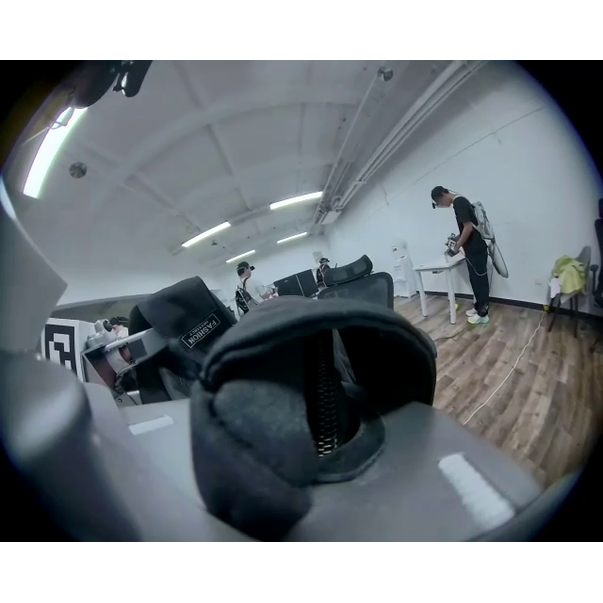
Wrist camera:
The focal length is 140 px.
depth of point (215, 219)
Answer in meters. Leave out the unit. 3.37
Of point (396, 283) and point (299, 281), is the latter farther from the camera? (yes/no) no
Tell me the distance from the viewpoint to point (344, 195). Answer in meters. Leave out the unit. 3.06
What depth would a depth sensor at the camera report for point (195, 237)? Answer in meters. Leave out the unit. 2.60
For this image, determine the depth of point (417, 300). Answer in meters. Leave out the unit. 2.39
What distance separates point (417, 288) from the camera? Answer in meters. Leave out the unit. 2.64
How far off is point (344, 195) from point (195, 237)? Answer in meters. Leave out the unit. 3.74
